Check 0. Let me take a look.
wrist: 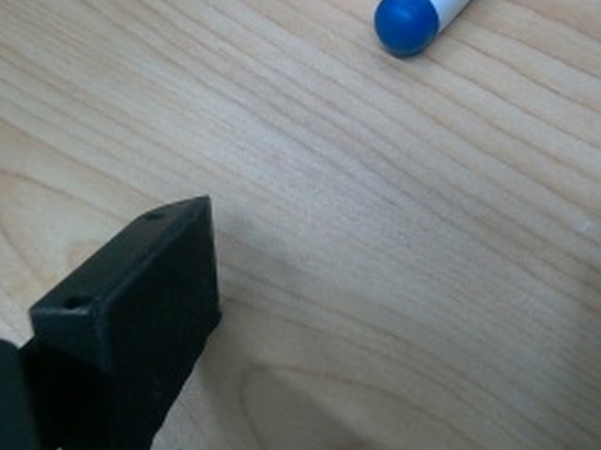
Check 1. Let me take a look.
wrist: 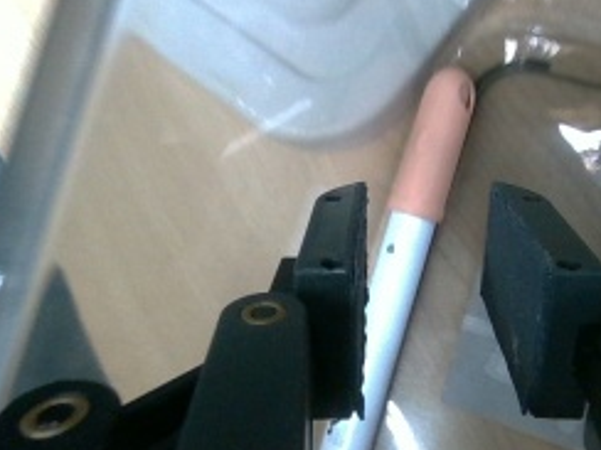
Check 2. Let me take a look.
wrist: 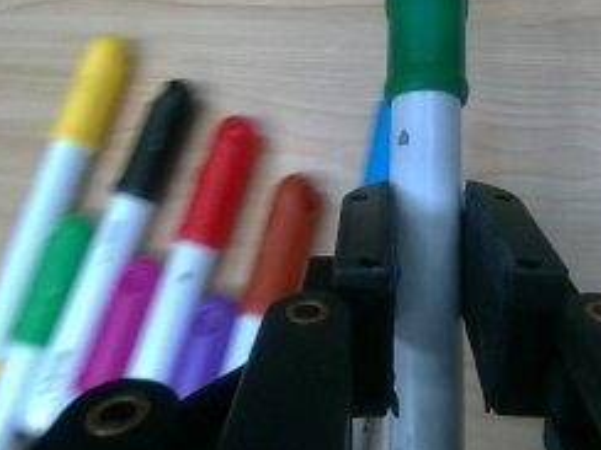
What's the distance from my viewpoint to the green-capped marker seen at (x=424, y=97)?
Roughly 103 mm from the viewpoint.

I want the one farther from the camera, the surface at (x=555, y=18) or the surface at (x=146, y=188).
That's the surface at (x=146, y=188).

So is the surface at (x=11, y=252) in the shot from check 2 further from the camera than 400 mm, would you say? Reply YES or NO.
NO

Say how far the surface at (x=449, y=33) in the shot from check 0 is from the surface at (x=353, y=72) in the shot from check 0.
Close to 27 mm.

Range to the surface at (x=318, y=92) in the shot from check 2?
Close to 193 mm.

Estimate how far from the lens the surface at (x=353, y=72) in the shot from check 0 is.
Maybe 128 mm.

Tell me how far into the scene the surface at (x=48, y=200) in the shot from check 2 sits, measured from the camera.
Approximately 208 mm.

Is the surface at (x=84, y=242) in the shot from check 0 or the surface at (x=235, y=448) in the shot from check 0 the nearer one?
The surface at (x=235, y=448) in the shot from check 0 is in front.

